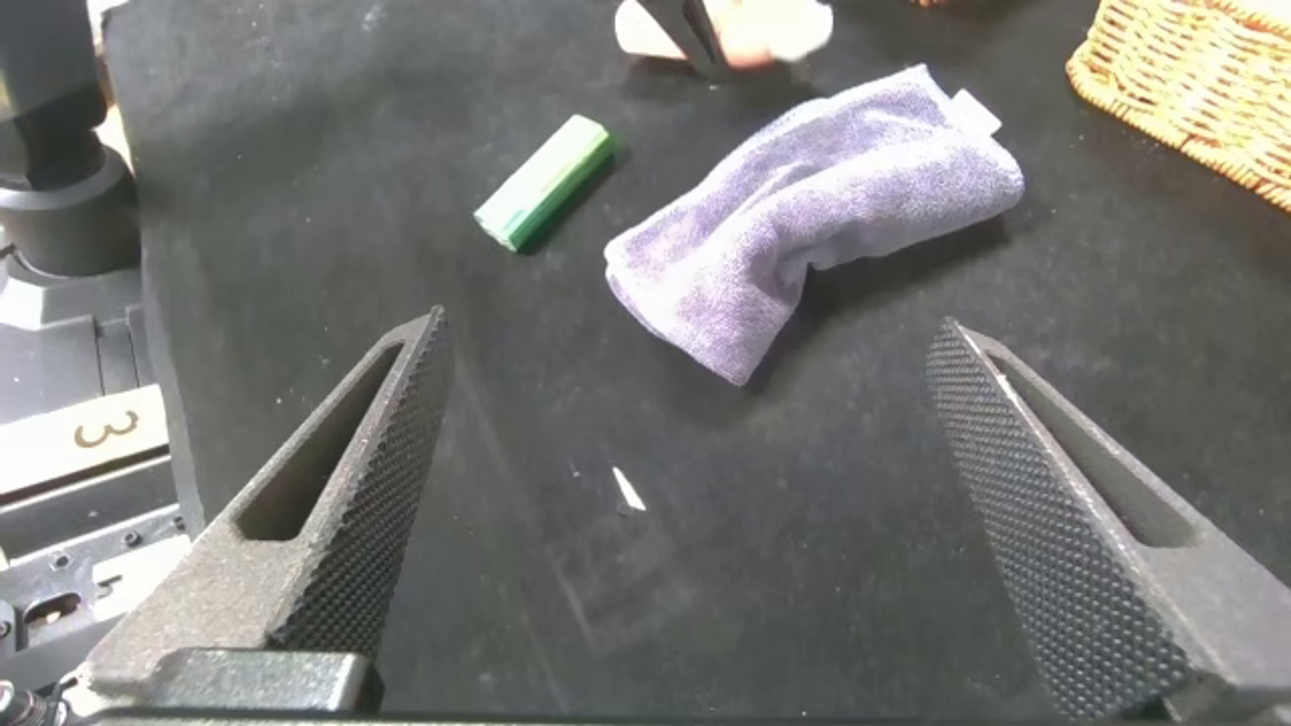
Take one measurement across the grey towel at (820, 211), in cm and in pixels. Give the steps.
Actual span ≈ 16.2 cm
Edge pixels: (647, 326), (962, 118)
Apparent span = √((962 - 647)² + (326 - 118)²) = 377 px
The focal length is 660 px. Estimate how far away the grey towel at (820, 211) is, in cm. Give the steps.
Distance = focal length × actual span / apparent span = 660 × 16.2 / 377 = 28.4 cm
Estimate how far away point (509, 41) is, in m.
0.432
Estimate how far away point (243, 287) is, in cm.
39.4
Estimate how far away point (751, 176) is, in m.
0.290
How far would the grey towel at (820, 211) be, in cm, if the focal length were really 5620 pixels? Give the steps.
Distance = focal length × actual span / apparent span = 5620 × 16.2 / 377 = 241.5 cm
